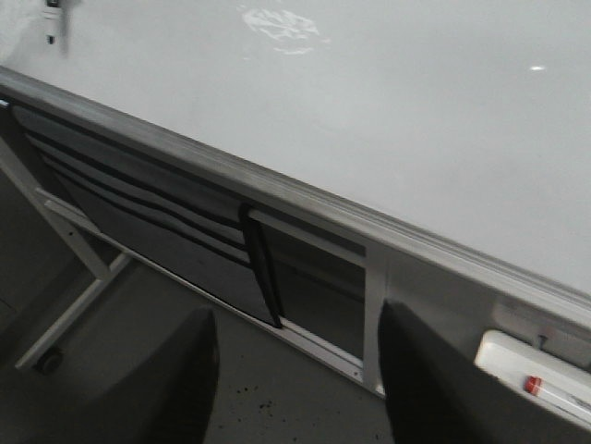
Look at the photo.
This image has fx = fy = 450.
[INFO] the point at [35, 415] range from camera (m): 1.070
[INFO] the point at [42, 216] z-depth (m): 1.022
[INFO] the point at [228, 356] camera range (m): 1.118
[INFO] the point at [88, 251] depth (m): 1.106
[INFO] nearer to lens (the point at [243, 287] / the point at [230, 88]): point at [230, 88]
[INFO] Euclidean distance the point at [100, 358] to the point at [42, 216] (m): 0.385
